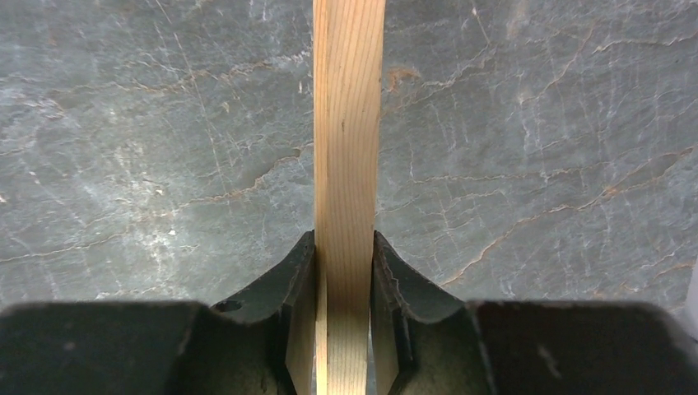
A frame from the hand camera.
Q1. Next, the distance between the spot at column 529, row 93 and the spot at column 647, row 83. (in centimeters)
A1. 8.8

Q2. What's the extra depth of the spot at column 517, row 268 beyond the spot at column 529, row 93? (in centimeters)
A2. 4.1

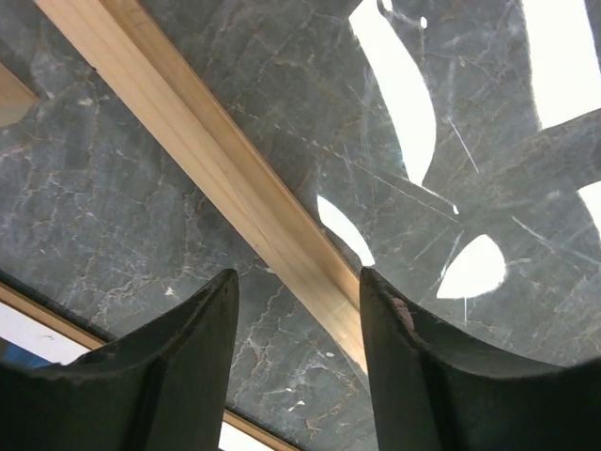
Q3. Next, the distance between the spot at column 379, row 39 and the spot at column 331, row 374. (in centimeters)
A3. 14.3

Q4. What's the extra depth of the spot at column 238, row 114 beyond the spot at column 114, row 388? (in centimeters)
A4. 9.3

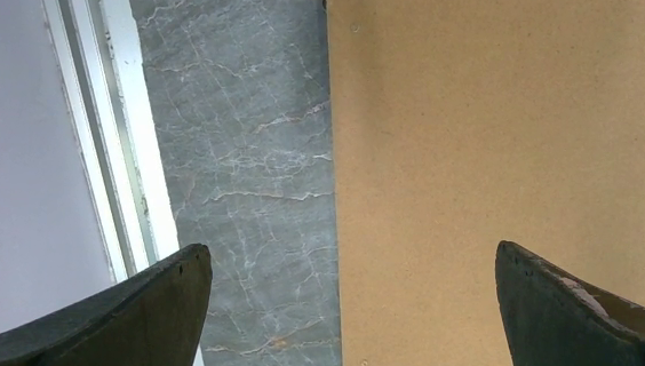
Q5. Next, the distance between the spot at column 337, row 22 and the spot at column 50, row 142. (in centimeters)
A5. 20.4

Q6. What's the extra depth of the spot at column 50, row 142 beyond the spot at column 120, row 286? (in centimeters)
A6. 21.0

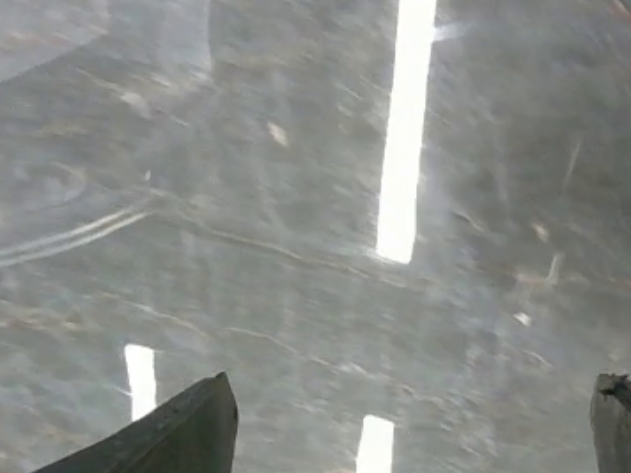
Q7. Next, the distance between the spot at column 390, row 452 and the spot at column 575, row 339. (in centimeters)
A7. 6.9

